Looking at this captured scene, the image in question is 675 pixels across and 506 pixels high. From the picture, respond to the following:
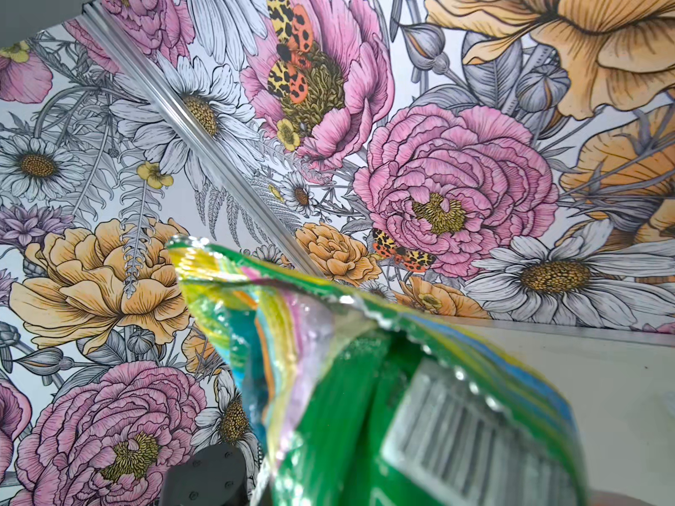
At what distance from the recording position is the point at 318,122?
543 mm

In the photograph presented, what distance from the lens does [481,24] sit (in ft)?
1.113

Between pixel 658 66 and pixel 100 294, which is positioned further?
pixel 100 294

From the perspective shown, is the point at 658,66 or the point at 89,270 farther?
the point at 89,270

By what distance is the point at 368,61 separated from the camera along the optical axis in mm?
428

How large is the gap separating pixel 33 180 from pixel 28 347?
0.940 ft

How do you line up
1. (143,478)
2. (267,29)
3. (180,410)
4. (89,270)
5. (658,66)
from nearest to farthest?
1. (143,478)
2. (658,66)
3. (267,29)
4. (89,270)
5. (180,410)

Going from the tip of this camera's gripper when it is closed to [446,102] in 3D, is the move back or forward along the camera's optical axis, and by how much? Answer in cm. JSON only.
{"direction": "forward", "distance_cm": 32.0}

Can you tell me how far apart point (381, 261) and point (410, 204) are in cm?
20.8

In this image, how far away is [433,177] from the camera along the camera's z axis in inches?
19.64

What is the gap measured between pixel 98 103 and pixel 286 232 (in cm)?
48.9

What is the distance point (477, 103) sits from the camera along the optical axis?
39.3 centimetres

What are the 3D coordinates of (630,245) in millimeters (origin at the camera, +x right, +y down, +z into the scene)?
(421, -10, 412)

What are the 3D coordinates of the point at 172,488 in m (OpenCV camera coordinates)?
(-0.047, 0.063, 0.077)

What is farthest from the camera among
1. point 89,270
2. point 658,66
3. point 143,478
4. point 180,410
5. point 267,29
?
point 180,410

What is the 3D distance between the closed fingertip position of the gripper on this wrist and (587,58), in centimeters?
42.7

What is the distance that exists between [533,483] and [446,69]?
43.6cm

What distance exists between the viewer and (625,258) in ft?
1.405

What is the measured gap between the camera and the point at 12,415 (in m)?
0.477

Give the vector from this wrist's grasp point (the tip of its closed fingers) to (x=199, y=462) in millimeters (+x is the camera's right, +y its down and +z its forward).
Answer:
(-124, 123, 156)

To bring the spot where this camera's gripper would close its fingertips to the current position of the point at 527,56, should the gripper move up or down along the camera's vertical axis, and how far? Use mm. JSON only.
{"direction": "up", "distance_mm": 264}

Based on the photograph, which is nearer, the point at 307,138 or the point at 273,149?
the point at 307,138

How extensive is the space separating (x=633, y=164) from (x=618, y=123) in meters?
0.055

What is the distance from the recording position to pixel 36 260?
20.38 inches

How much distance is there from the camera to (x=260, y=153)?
2.244 ft

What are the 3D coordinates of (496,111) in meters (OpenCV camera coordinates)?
(0.211, -0.175, 0.387)

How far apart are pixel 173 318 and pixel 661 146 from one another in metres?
0.863
